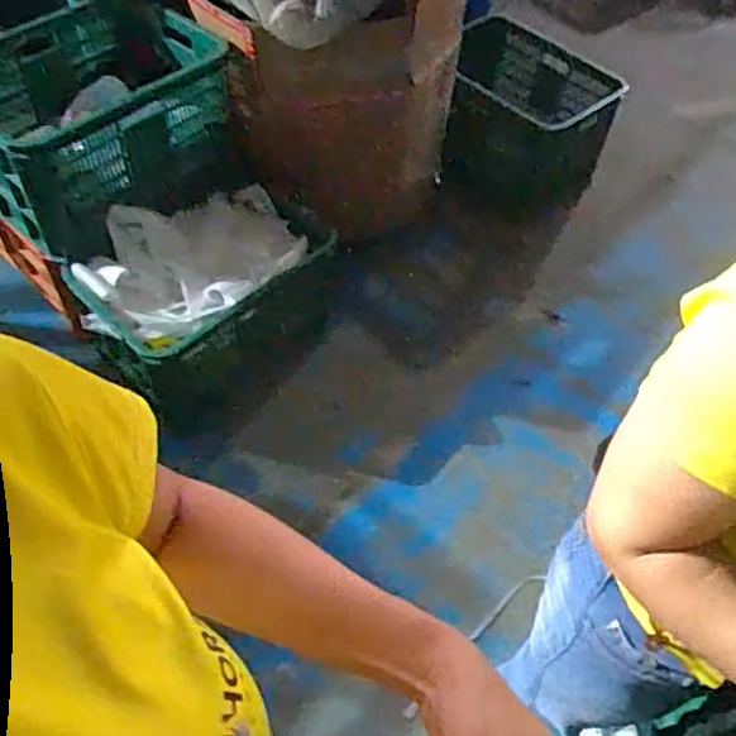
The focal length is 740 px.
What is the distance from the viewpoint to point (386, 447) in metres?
1.59

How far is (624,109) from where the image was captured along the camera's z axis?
2.15 meters

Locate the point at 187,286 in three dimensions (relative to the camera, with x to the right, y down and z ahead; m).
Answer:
(-0.348, -0.157, 1.432)

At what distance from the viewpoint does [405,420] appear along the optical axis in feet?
5.37

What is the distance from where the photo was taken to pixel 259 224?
152.9 cm

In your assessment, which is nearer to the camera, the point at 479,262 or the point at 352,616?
the point at 352,616

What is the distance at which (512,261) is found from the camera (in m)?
1.82

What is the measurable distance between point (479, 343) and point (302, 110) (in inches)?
26.14

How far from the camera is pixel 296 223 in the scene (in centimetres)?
155.2

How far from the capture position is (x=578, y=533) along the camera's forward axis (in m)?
0.80

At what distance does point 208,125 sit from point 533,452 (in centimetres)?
94.2

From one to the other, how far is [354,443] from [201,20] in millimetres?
865

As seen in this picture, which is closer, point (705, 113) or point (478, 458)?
point (478, 458)

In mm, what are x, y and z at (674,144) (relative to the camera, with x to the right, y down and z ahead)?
(907, -660, 2196)

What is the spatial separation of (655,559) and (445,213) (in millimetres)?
1334

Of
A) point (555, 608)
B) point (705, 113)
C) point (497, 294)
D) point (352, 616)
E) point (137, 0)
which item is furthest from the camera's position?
point (705, 113)

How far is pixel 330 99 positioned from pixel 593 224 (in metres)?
0.96

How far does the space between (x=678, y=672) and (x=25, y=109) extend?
138.5 centimetres

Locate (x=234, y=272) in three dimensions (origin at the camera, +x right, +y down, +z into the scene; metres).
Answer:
(-0.261, -0.187, 1.454)

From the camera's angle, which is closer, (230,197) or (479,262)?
(230,197)

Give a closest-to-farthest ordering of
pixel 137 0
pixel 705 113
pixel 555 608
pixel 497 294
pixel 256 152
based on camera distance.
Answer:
pixel 555 608, pixel 137 0, pixel 256 152, pixel 497 294, pixel 705 113

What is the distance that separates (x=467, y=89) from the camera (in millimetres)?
1726

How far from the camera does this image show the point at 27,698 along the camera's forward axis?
0.769ft
